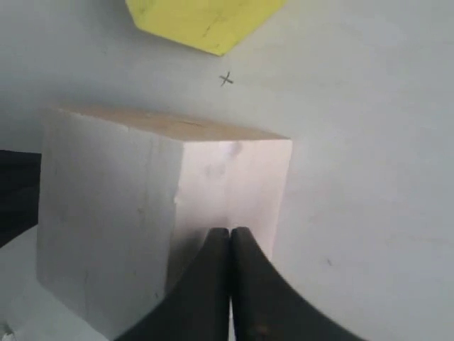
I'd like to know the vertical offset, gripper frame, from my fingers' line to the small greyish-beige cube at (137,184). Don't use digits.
Up: two centimetres.
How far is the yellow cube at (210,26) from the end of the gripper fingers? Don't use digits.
Ten centimetres.
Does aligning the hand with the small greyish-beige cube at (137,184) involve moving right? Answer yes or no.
No.
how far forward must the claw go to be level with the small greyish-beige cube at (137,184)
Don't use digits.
One centimetre.
